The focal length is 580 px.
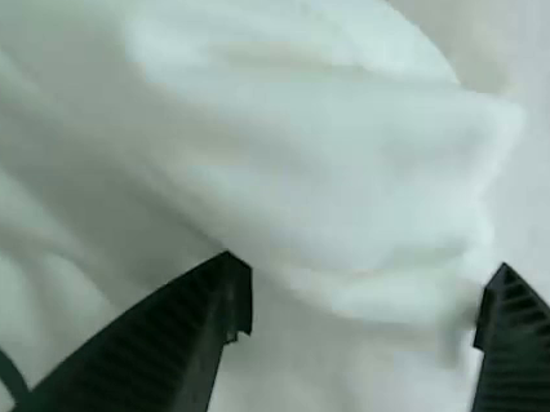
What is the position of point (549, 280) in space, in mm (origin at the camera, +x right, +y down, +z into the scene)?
(72, 20, 154)

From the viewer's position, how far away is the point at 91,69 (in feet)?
0.395

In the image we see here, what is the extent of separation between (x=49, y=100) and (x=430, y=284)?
9.5 centimetres

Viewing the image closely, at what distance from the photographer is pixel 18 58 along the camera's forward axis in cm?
12.2

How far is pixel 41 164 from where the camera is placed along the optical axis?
0.135m

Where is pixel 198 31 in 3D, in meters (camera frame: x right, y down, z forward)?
(-0.016, -0.035, 0.117)

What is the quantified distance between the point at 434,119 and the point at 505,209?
0.119ft

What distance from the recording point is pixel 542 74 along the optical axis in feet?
0.415

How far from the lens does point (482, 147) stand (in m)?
0.127

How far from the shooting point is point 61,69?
0.400 ft

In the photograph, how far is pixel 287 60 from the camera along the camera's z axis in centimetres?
11.9

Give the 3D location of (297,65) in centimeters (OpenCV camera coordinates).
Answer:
(0.5, -2.9, 12.0)

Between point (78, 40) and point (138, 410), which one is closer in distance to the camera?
point (138, 410)

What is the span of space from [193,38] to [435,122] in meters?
0.053

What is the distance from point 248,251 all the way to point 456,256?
0.049m

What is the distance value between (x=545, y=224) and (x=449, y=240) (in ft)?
0.093

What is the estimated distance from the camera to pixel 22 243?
0.473ft

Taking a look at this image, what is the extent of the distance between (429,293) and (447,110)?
0.043 m

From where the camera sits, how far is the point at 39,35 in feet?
0.391

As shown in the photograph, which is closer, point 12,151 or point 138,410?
point 138,410
